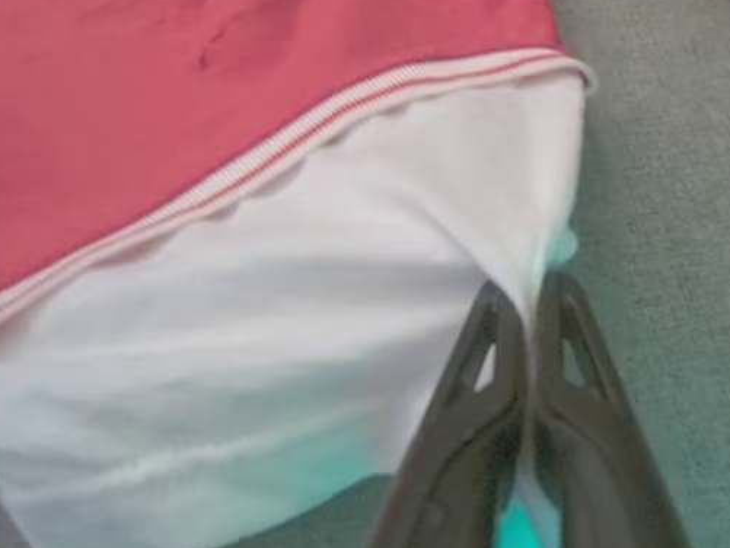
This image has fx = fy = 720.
Prompt: Depth comparison between the spot at column 500, row 104 and the white sleeve at column 287, row 314: which is farther?
Response: The spot at column 500, row 104.

Prompt: The spot at column 276, row 284 and the spot at column 625, row 261: which is further from the camera?
Response: The spot at column 625, row 261.

Prompt: How far back from the spot at column 137, row 531 is the spot at column 80, row 261 along the optical axis (mm)?
Response: 26 mm.

Prompt: Find the depth of the spot at column 126, row 484. Give it in mm.
Response: 131 mm.

Prompt: What's the camera depth reading for the spot at column 32, row 414 (mm)?
Response: 138 mm.

